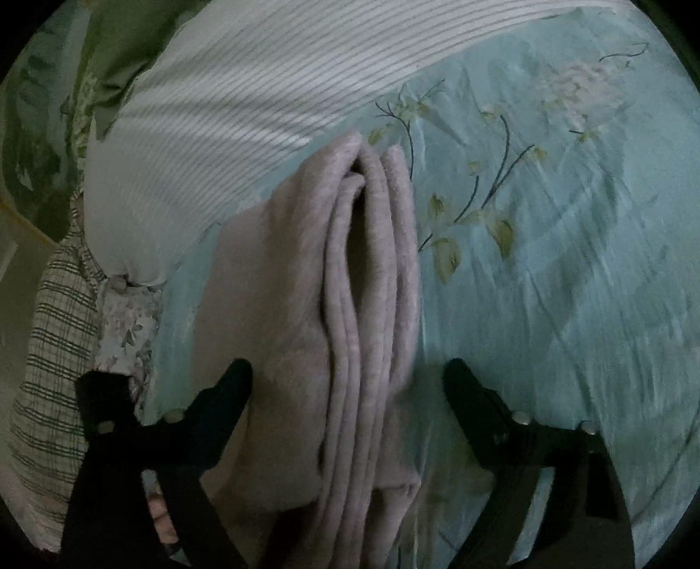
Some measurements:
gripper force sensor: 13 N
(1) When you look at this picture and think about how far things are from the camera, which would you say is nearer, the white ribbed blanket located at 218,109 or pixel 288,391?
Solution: Pixel 288,391.
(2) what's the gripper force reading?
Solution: The gripper force sensor reads 13 N.
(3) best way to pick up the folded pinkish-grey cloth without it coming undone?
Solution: pinch all the layers together
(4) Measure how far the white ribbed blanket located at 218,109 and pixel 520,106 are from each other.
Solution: About 32.6cm.
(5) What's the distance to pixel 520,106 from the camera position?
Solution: About 11.1cm.
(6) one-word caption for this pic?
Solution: Bedding
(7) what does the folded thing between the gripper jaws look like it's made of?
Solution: soft fleecy fabric
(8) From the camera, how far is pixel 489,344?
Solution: About 9.8cm.
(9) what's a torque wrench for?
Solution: It tightens a bolt or nut to a set torque.
